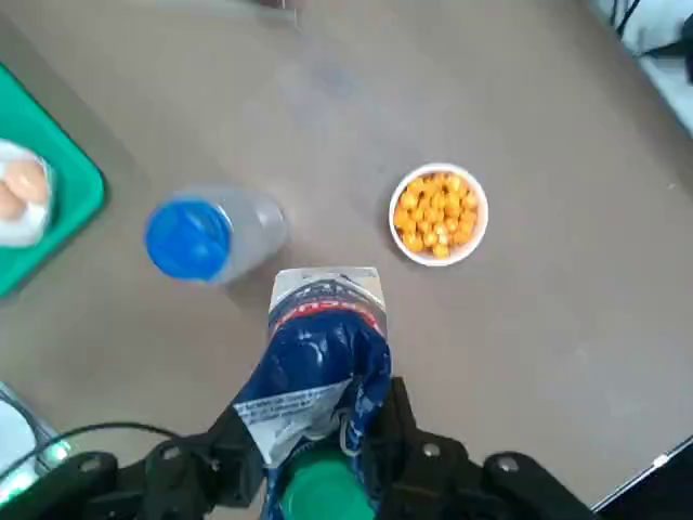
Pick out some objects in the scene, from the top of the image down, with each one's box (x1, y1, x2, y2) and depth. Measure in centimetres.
green tray: [0, 64, 104, 298]; 53.8 cm
white egg bowl: [0, 139, 54, 247]; 51.6 cm
brown egg: [4, 159, 50, 204]; 50.2 cm
brown egg: [0, 181, 26, 221]; 50.3 cm
clear bottle with blue cap: [144, 185, 288, 285]; 30.9 cm

